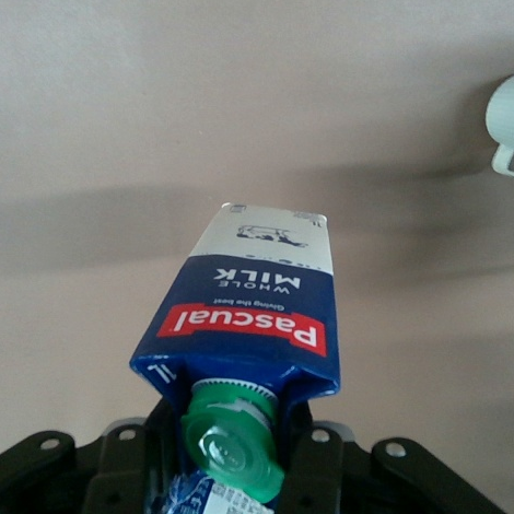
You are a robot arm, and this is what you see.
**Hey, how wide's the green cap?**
1.0 inches

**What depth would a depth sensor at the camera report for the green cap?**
4.8 inches

